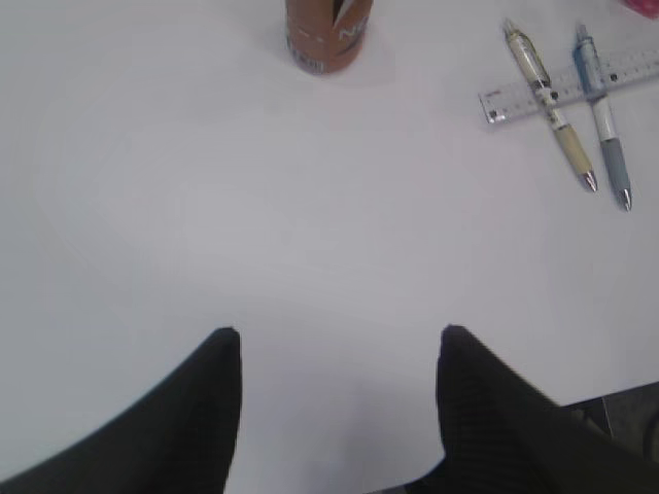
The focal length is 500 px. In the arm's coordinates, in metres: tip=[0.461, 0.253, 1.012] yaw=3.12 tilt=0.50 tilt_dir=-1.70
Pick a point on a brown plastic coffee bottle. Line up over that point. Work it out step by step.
Brown plastic coffee bottle: pixel (325, 30)
Where the gripper would land: (314, 316)
Error right in the image ≈ 0.004 m
Error up in the image ≈ 0.180 m
Image right, in the arm's axes = (cos(yaw), sin(yaw)) = (cos(3.12), sin(3.12)) = (-1.000, 0.022)
Image up, in the arm's axes = (-sin(yaw), cos(yaw)) = (-0.022, -1.000)
Move = error right × image right + error up × image up = 0.004 × (-1.000, 0.022) + 0.180 × (-0.022, -1.000) = (-0.008, -0.180) m
Target = tip + move = (0.461, 0.253) + (-0.008, -0.180) = (0.453, 0.073) m
Distance to move = √((-0.008)² + (-0.180)²) = 0.180 m
Already lined up (within 0.02 m)? 0.180 ≥ 0.02, so no
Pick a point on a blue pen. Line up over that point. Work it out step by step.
Blue pen: pixel (587, 59)
Where the gripper would land: (314, 316)
Error right in the image ≈ 0.207 m
Error up in the image ≈ 0.197 m
Image right, in the arm's axes = (cos(yaw), sin(yaw)) = (cos(3.12), sin(3.12)) = (-1.000, 0.022)
Image up, in the arm's axes = (-sin(yaw), cos(yaw)) = (-0.022, -1.000)
Move = error right × image right + error up × image up = 0.207 × (-1.000, 0.022) + 0.197 × (-0.022, -1.000) = (-0.211, -0.192) m
Target = tip + move = (0.461, 0.253) + (-0.211, -0.192) = (0.250, 0.061) m
Distance to move = √((-0.211)² + (-0.192)²) = 0.285 m
Already lined up (within 0.02 m)? 0.285 ≥ 0.02, so no
